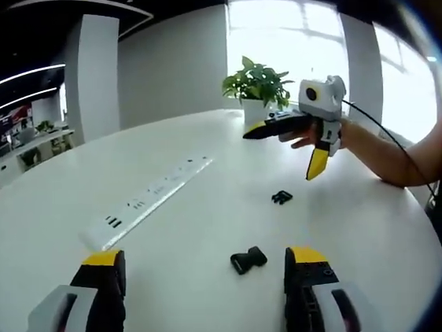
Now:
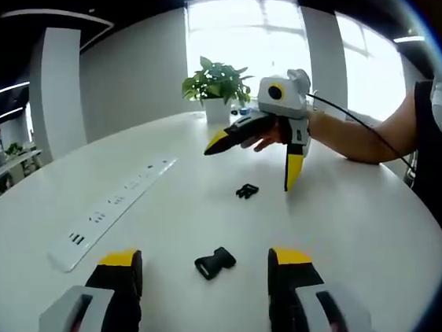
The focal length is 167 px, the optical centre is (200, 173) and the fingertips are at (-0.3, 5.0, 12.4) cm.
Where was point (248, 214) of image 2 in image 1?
[281, 219]
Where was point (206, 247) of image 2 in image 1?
[240, 245]
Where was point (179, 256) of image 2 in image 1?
[216, 251]
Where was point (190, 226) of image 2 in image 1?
[227, 224]
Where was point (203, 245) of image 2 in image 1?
[238, 242]
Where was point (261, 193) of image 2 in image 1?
[294, 201]
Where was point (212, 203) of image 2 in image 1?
[249, 204]
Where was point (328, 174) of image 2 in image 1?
[357, 188]
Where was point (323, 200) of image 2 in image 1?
[349, 213]
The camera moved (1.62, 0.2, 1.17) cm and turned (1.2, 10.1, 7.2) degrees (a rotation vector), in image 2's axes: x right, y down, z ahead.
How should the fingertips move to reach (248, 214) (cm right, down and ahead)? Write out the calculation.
In image 1: (281, 219)
Lens distortion: too large to triangulate
Depth by eye: about 17.5 cm
Right of the camera: about 5.2 cm
Down from the camera: about 4.5 cm
Offset = (right, down, depth) - fingertips = (5.2, 4.5, 17.5) - (-0.3, 5.0, 12.4) = (5.5, -0.5, 5.1) cm
Between the fingers? no
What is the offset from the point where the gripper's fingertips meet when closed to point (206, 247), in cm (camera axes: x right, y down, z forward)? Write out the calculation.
In image 1: (240, 245)
Lens distortion: too large to triangulate
Depth by eye: about 13.9 cm
Right of the camera: about 0.5 cm
Down from the camera: about 6.6 cm
Offset = (right, down, depth) - fingertips = (0.5, 6.6, 13.9) - (-0.3, 5.0, 12.4) = (0.8, 1.6, 1.5) cm
Between the fingers? maybe
